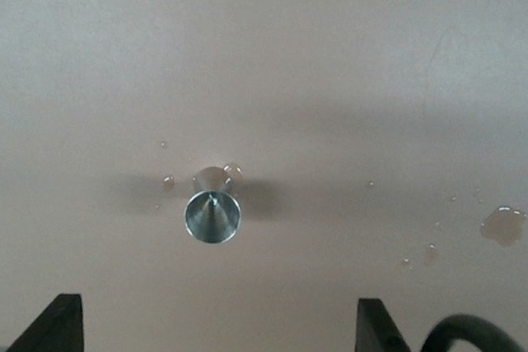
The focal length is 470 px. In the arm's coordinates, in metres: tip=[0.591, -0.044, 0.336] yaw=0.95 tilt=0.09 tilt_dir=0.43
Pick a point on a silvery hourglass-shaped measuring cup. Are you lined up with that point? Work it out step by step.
Silvery hourglass-shaped measuring cup: at (213, 214)
Going straight down, the gripper lands at: (215, 160)
Offset right in the image ≈ -0.004 m
Offset up in the image ≈ -0.029 m
Image right, in the arm's axes = (cos(yaw), sin(yaw)) = (cos(0.95), sin(0.95)) = (0.582, 0.813)
Image up, in the arm's axes = (-sin(yaw), cos(yaw)) = (-0.813, 0.582)
Move = offset right × image right + offset up × image up = -0.004 × (0.582, 0.813) + (-0.029) × (-0.813, 0.582) = (0.021, -0.020) m
New position = tip + move = (0.591, -0.044) + (0.021, -0.020) = (0.612, -0.064) m
Distance to move = √(0.021² + (-0.020)²) = 0.029 m
Lined up (within 0.02 m)? 0.029 ≥ 0.02, so no
